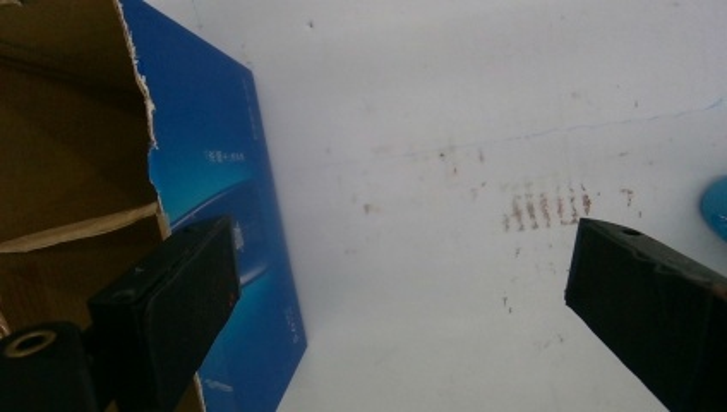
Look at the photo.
Between point 431,327 and point 415,145, what's the distance? Report lengths in metres. Just the number.
0.160
Between point 105,148 and point 628,105, what's the distance? Report lengths in metres. Just the number.
0.392
Between point 443,332 and point 460,102, what's the distance? Report lengths in metres. Just the number.
0.198
Identify the one closer to the camera: point 240,320 or point 431,327.
point 240,320
How far is point 628,105 from me, looking through this camera? Report lengths in metres. Just the number.
0.290
How far is point 443,332 from me, looking through this camera? Report lengths in metres. Just the number.
0.331
I'd like the distance from the camera to point 460,102. Report lengths in metres. Just the number.
0.299
